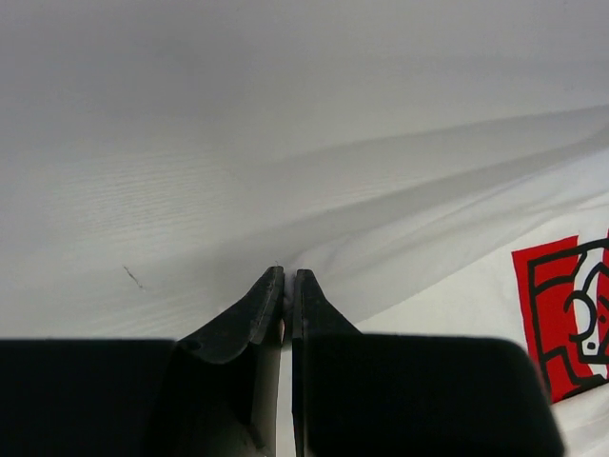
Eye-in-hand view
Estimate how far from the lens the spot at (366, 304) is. 10.2 inches.
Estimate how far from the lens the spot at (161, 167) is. 8.8 inches.
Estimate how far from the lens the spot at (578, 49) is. 12.3 inches.
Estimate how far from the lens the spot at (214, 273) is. 9.1 inches.
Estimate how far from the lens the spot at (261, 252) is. 9.4 inches.
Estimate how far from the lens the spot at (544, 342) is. 11.7 inches.
